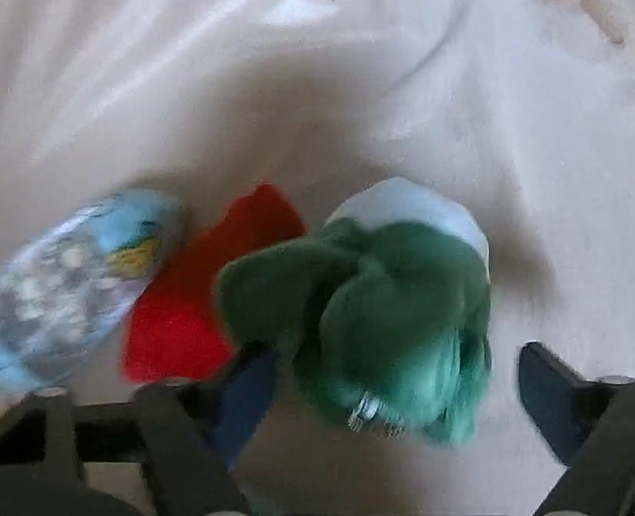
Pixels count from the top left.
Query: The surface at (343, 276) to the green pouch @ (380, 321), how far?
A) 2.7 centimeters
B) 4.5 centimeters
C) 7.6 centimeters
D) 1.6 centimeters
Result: D
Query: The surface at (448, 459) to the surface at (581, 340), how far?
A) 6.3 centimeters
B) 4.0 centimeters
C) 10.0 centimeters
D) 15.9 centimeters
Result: A
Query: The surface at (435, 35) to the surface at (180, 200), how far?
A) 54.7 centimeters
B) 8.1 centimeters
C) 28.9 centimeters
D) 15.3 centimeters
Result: D
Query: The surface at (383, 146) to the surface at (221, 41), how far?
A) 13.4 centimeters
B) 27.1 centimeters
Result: A
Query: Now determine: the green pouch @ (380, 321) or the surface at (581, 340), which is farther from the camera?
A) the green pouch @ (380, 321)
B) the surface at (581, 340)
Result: B
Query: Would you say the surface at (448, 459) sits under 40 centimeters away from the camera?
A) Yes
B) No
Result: A
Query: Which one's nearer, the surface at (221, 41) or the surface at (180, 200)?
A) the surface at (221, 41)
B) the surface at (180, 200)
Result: B
